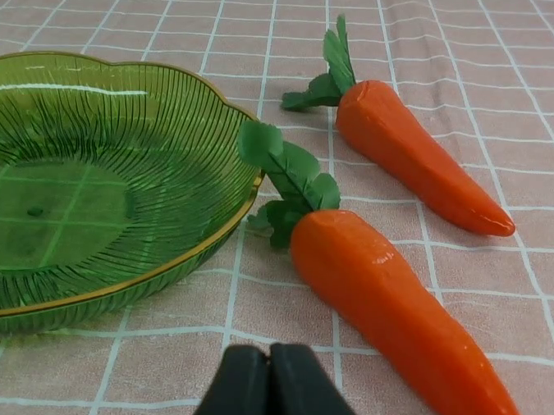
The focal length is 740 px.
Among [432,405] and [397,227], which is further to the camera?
[397,227]

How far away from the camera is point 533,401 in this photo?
310 mm

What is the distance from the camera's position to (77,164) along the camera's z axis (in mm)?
439

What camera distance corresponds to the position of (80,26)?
62.3 cm

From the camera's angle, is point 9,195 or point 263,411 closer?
point 263,411

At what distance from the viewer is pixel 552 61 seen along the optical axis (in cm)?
59.2

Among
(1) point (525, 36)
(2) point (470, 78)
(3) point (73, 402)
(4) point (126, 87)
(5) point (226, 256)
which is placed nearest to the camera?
(3) point (73, 402)

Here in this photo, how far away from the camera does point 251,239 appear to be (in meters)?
0.390

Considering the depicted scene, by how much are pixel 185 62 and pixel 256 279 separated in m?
0.259

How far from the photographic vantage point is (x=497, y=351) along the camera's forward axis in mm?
333

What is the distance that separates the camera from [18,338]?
12.81 inches

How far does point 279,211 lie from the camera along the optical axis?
1.237ft

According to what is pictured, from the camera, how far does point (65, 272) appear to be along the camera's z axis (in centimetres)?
36.1

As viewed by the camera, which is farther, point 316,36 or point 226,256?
point 316,36

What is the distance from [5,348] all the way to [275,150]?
0.155 metres

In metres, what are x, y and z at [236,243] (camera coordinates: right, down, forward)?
(-0.021, 0.019, 0.387)

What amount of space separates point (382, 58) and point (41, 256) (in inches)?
12.92

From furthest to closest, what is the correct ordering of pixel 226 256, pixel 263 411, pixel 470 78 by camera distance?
pixel 470 78
pixel 226 256
pixel 263 411

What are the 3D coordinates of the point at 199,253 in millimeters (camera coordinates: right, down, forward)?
(-34, 20, 322)

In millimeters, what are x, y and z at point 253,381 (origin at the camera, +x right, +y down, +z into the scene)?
(-3, 23, 100)

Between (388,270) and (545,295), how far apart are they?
0.096 meters

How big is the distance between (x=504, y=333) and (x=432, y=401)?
0.067 m

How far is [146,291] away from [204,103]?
16.0 centimetres
